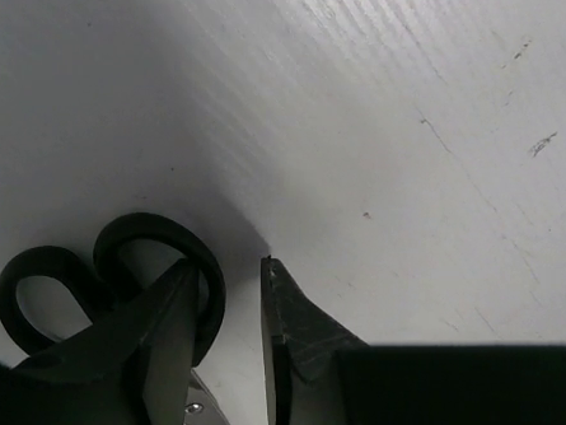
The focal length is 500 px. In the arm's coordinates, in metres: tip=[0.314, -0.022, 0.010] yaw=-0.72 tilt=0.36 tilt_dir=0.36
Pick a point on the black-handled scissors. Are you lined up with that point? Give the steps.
Black-handled scissors: pixel (101, 293)
Going straight down, the gripper lands at: (227, 265)
Error right in the picture ≈ -0.037 m
Error up in the picture ≈ -0.005 m
Picture right, in the arm's axes = (cos(yaw), sin(yaw)) = (cos(-0.72), sin(-0.72)) = (0.752, -0.659)
Picture up, in the arm's axes = (-sin(yaw), cos(yaw)) = (0.659, 0.752)
Move = error right * picture right + error up * picture up = -0.037 * (0.752, -0.659) + (-0.005) * (0.659, 0.752) = (-0.031, 0.021) m
Goal = tip + move = (0.314, -0.022) + (-0.031, 0.021) = (0.283, -0.001) m
Distance to move = sqrt((-0.031)^2 + 0.021^2) = 0.037 m
Lined up (within 0.02 m)? 0.037 >= 0.02, so no
